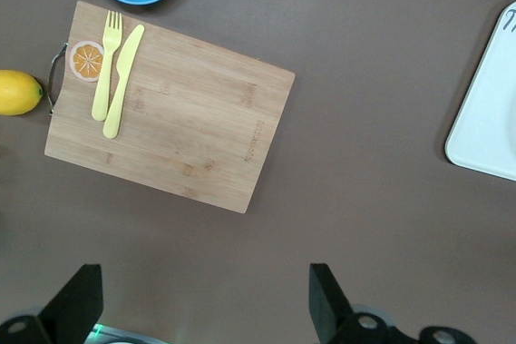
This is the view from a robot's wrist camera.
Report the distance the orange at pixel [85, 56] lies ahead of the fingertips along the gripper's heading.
350 mm
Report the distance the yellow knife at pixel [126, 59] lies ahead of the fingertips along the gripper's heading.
354 mm
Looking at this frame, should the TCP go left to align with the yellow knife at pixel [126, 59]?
yep
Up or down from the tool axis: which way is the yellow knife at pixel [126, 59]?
up
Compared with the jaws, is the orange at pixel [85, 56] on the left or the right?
left
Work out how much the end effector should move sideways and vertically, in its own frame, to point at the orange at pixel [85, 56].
left by 195 mm, up by 149 mm
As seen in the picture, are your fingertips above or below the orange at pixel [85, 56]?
below
